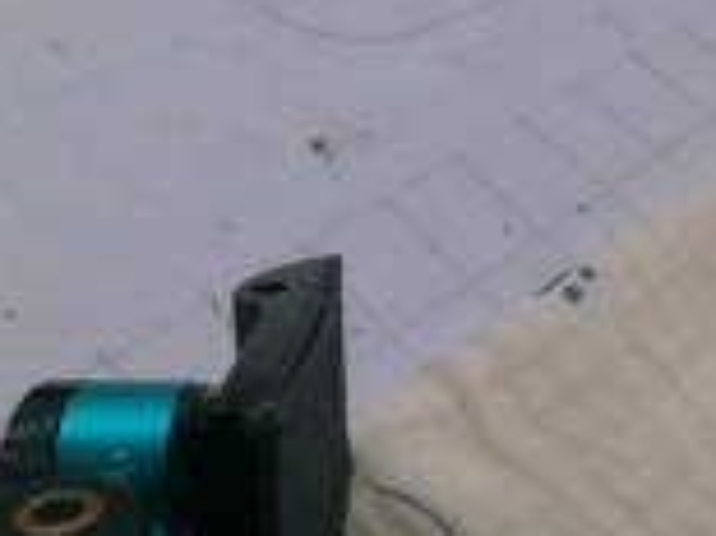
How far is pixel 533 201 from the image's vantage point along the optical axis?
195 millimetres

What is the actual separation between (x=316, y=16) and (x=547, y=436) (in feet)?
0.365

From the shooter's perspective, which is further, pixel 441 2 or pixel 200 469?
pixel 441 2

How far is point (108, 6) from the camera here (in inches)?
8.53

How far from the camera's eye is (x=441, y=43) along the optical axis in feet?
0.731

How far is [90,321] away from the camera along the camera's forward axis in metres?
0.166

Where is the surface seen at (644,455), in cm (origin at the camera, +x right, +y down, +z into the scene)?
(4.7, 3.1, 16.1)

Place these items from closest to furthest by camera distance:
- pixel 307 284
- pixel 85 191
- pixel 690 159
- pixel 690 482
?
pixel 307 284 < pixel 690 482 < pixel 85 191 < pixel 690 159

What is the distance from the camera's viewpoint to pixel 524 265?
0.606 ft

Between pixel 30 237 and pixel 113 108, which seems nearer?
pixel 30 237

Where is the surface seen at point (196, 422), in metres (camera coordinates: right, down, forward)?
(-0.012, 0.011, 0.074)

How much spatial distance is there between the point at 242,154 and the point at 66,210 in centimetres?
3.4

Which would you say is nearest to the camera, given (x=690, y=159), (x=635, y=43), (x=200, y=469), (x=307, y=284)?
(x=200, y=469)

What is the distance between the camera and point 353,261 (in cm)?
18.0

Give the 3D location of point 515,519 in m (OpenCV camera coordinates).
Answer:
(0.024, 0.038, 0.151)

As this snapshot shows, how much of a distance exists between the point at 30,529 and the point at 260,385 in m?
0.019

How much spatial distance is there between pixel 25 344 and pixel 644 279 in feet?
0.354

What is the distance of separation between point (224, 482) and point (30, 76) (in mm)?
147

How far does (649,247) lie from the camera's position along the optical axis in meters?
0.188

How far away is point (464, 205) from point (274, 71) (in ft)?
0.164

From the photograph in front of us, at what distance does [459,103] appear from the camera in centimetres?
21.1

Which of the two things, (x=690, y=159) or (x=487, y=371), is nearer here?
(x=487, y=371)

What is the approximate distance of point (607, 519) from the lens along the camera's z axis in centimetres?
15.3
